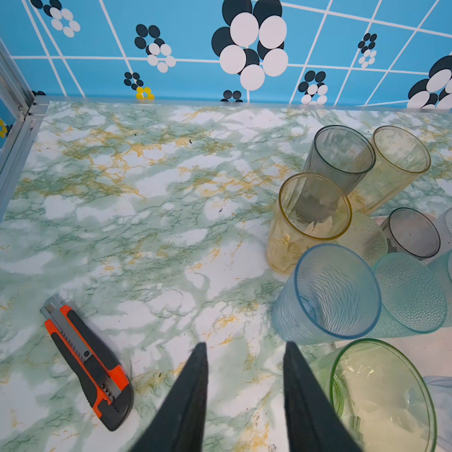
(1) How far left/right, up/down and in/out from the fingertips is the orange box cutter? Answer in a sentence.
Solution: Shift 17.0 cm left, 18.3 cm down and 12.4 cm forward.
